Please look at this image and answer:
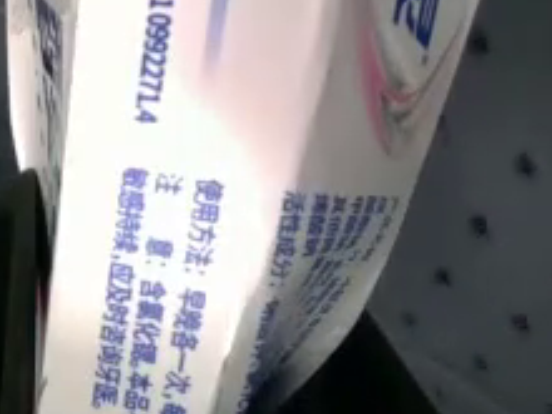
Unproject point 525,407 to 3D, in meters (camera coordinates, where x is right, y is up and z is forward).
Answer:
(0.077, -0.064, 0.284)

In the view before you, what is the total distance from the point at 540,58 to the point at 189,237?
16.2 centimetres

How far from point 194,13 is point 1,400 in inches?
1.70

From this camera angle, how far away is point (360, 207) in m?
0.075

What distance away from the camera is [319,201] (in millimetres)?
69

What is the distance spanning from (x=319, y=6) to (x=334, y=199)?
0.017m

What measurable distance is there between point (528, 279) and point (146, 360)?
0.199 m

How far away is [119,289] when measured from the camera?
0.221 feet

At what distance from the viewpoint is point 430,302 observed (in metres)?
0.278

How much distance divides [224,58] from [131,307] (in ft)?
0.072

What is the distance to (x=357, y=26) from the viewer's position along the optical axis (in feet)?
0.208

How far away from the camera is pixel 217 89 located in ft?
0.204

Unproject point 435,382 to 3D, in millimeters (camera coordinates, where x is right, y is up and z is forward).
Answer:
(53, -61, 301)

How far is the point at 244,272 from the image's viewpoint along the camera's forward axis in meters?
0.067

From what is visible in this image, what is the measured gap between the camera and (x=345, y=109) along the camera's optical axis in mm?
66

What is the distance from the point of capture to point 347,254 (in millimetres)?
77

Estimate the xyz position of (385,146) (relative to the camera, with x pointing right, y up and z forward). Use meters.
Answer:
(0.009, 0.005, 0.074)
